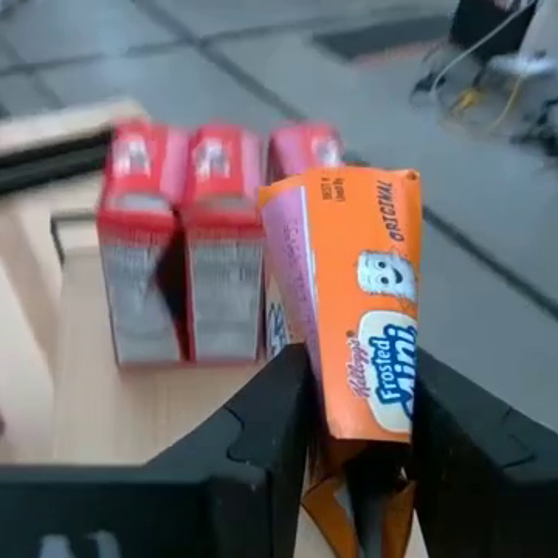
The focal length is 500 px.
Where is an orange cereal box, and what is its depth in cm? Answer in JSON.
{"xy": [346, 245], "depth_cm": 10.1}
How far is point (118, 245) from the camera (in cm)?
23.0
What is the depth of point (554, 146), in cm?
271.1
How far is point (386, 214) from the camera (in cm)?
10.7
